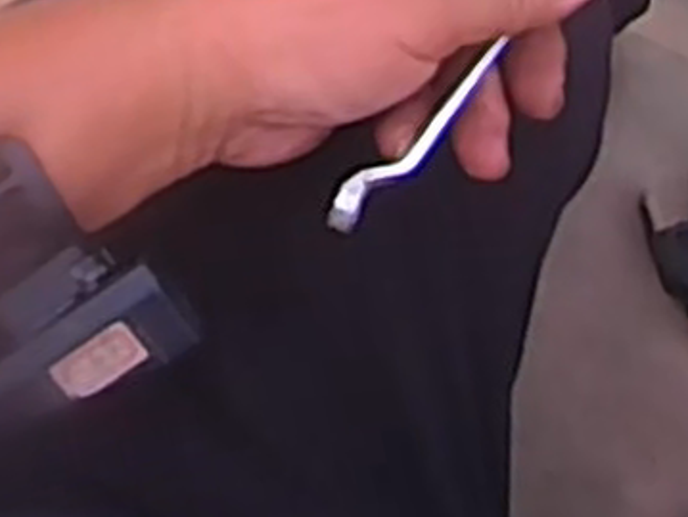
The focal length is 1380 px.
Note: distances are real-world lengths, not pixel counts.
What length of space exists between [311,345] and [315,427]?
0.093 ft

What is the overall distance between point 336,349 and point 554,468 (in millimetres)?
513

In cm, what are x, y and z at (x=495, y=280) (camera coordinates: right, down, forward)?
(5.2, 0.8, 47.3)

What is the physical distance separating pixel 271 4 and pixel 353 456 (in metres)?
0.163

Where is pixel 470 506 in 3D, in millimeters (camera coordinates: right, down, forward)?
(45, 88, 486)

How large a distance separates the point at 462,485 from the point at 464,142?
0.138 metres

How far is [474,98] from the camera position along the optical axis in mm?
408

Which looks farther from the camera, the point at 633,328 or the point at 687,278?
the point at 633,328

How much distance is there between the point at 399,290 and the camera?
450mm

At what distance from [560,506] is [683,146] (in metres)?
0.257

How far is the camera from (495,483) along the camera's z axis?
0.494m

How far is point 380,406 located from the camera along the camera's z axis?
459mm

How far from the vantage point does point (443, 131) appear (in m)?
0.406

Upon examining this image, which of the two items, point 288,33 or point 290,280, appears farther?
point 290,280

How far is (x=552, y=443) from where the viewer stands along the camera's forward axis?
929 millimetres

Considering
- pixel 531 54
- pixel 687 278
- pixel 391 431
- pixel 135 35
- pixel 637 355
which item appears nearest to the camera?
pixel 135 35

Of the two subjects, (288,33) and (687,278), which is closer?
(288,33)

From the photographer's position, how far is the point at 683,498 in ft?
2.937

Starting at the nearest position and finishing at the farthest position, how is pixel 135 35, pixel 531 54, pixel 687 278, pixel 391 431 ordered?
1. pixel 135 35
2. pixel 531 54
3. pixel 391 431
4. pixel 687 278

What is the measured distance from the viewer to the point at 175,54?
1.198ft

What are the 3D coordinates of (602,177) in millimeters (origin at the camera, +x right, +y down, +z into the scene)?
(170, -54, 898)

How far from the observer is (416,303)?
45.5 centimetres

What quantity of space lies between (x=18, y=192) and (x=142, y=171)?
0.039 meters
